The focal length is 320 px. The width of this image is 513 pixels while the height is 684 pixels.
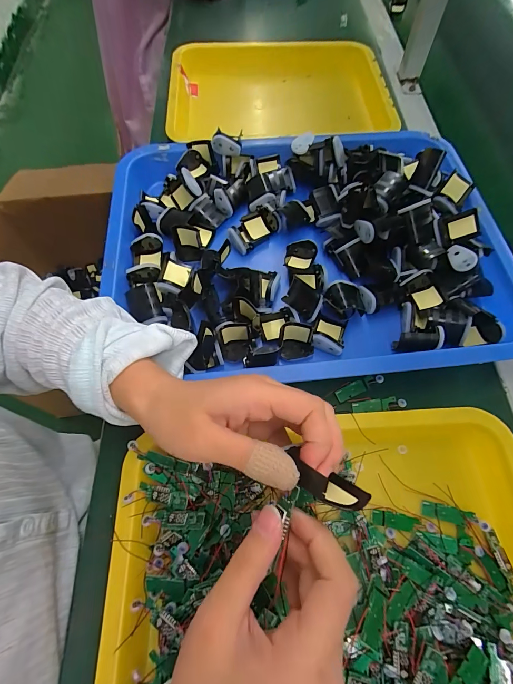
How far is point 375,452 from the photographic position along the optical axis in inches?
11.15

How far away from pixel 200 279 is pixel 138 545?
0.25 metres

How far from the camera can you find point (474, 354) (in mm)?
285

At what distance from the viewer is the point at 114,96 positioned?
1.02m

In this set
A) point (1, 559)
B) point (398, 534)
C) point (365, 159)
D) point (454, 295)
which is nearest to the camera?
point (1, 559)

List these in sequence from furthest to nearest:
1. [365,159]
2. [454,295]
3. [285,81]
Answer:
[285,81] > [365,159] > [454,295]

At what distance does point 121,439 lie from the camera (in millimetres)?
296

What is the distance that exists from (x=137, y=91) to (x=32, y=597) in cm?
118.3

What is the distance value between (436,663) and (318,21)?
1.08 metres

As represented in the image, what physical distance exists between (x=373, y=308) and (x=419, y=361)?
7.8 centimetres

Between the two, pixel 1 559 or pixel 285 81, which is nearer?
pixel 1 559

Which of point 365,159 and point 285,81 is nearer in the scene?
point 365,159

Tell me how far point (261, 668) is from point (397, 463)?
20.4 centimetres

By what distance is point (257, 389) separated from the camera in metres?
0.17

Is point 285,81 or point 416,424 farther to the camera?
point 285,81

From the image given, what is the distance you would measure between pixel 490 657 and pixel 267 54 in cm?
80.2

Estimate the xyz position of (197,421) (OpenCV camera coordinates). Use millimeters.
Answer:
(-31, 43, 171)

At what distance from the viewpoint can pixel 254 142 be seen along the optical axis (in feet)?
1.43

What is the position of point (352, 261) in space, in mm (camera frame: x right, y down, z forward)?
(112, -91, 364)

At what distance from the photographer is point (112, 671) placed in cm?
20.0

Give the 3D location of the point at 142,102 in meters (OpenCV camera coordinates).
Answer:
(-0.332, -0.706, 0.990)

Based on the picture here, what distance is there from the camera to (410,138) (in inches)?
16.83

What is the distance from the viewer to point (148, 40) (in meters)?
0.84
